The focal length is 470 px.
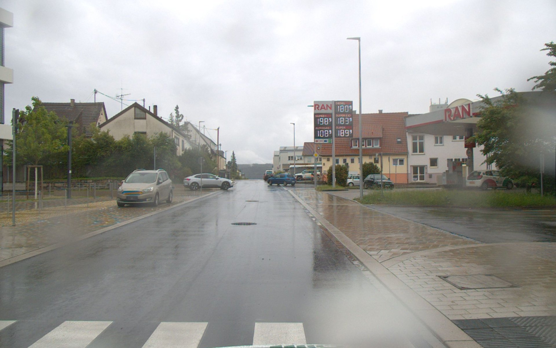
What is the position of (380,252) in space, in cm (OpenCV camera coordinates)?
(190, 151, 910)

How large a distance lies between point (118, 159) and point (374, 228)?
1821 inches

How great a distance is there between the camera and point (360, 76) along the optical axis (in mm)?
24837

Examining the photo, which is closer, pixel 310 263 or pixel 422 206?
pixel 310 263

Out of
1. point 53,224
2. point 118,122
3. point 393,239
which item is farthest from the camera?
point 118,122

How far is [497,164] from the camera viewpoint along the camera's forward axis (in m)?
24.6

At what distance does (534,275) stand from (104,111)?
70863 millimetres

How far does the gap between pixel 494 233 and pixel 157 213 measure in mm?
11880

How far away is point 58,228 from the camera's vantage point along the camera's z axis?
12712mm

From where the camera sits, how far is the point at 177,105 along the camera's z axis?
7587cm

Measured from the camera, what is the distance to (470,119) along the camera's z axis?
33.5 metres

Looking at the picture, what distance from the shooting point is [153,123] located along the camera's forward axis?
191 feet

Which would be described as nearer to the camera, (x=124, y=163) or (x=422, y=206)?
(x=422, y=206)

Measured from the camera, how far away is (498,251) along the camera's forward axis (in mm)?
8600

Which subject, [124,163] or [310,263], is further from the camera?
[124,163]

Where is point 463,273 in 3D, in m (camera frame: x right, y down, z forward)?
(2.74, 1.47, 7.09)

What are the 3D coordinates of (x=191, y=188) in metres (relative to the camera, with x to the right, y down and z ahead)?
(-8.64, 1.52, 44.55)

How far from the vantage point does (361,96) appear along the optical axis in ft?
81.8

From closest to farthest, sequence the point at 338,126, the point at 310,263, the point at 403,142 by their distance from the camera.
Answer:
the point at 310,263 → the point at 338,126 → the point at 403,142

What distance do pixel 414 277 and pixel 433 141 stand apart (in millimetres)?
59353

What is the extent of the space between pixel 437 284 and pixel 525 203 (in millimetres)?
17493

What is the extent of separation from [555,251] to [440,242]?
219cm

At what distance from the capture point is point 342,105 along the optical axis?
41.3 m
